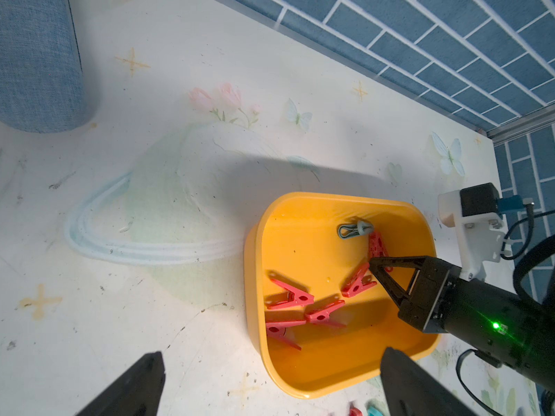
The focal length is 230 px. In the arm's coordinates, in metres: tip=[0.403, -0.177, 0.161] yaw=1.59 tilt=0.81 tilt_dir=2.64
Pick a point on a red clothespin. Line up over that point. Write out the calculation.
Red clothespin: at (275, 328)
Going straight down, the gripper lands at: (200, 307)
Gap right in the image ≈ 0.076 m
Gap up in the image ≈ -0.022 m
Image right, in the arm's axes = (cos(yaw), sin(yaw)) = (cos(1.59), sin(1.59)) = (-0.019, 1.000)
Image up, in the arm's axes = (-sin(yaw), cos(yaw)) = (-1.000, -0.019)
Move = gap right × image right + gap up × image up = 0.076 × (-0.019, 1.000) + (-0.022) × (-1.000, -0.019) = (0.021, 0.076) m
New position = tip + move = (0.403, -0.177) + (0.021, 0.076) = (0.424, -0.101) m
Length of the move = √(0.021² + 0.076²) = 0.079 m
Already lined up (within 0.02 m)? 0.079 ≥ 0.02, so no
